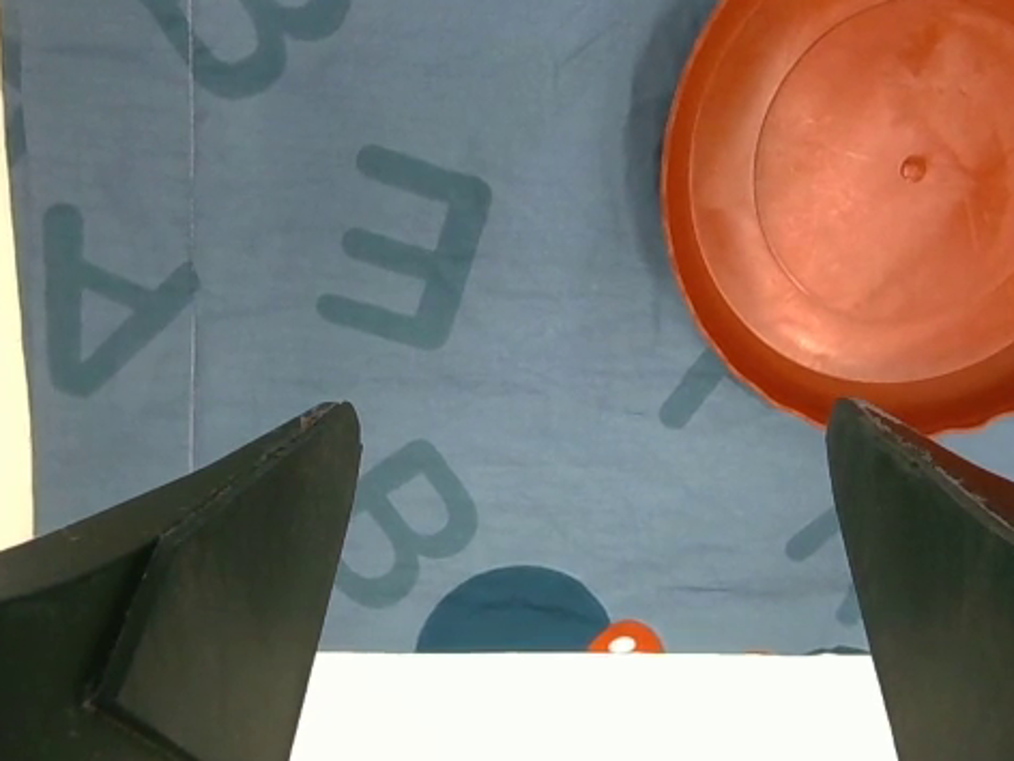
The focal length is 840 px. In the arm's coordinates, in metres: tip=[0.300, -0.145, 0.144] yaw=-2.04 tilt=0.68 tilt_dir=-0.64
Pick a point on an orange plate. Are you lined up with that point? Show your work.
Orange plate: at (939, 175)
Where the gripper would land, going straight down: (541, 297)
Gap right in the image: about 0.131 m
Gap up in the image: about 0.038 m
Image right, in the arm's axes = (cos(yaw), sin(yaw)) = (cos(-2.04), sin(-2.04)) = (-0.452, -0.892)
Image up, in the arm's axes = (-sin(yaw), cos(yaw)) = (0.892, -0.452)
Move = gap right * image right + gap up * image up = 0.131 * (-0.452, -0.892) + 0.038 * (0.892, -0.452) = (-0.025, -0.134) m
Target = tip + move = (0.300, -0.145) + (-0.025, -0.134) = (0.275, -0.279) m
Length of the move = sqrt((-0.025)^2 + (-0.134)^2) = 0.136 m
Lined up (within 0.02 m)? 0.136 >= 0.02, so no
